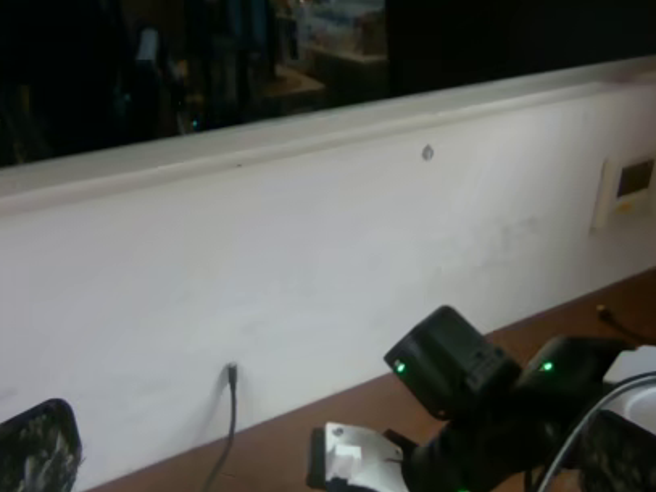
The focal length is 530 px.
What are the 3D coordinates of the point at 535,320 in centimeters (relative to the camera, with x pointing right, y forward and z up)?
(35.7, 88.6, -12.7)

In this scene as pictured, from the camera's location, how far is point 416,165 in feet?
2.151

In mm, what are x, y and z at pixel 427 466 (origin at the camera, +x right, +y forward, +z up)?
(75, 390, -166)

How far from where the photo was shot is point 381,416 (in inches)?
28.20

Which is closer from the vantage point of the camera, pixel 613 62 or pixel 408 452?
pixel 408 452

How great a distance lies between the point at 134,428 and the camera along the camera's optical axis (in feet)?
2.081

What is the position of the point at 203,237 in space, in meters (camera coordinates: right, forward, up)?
(-0.134, 0.572, 0.009)

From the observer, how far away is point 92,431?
0.611m

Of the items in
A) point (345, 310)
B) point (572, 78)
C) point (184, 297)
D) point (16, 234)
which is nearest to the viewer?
point (16, 234)

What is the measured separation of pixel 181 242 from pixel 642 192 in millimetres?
773

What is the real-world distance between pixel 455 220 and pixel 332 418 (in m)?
0.322

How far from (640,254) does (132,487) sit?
3.073 ft

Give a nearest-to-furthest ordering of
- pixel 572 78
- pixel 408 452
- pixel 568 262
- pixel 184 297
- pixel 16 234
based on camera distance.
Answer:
1. pixel 408 452
2. pixel 16 234
3. pixel 184 297
4. pixel 572 78
5. pixel 568 262

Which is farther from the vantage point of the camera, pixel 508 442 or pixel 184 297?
pixel 184 297

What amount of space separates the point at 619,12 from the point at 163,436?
891 mm

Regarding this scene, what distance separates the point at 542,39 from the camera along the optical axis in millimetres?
737

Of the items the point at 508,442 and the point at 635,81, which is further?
the point at 635,81

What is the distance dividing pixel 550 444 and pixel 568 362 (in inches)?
2.06

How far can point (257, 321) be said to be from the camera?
0.648 m

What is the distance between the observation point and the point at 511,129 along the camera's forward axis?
0.700 meters

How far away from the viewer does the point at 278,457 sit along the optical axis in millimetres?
667

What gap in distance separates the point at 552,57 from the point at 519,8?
100 millimetres

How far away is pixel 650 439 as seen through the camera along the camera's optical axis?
0.078 meters
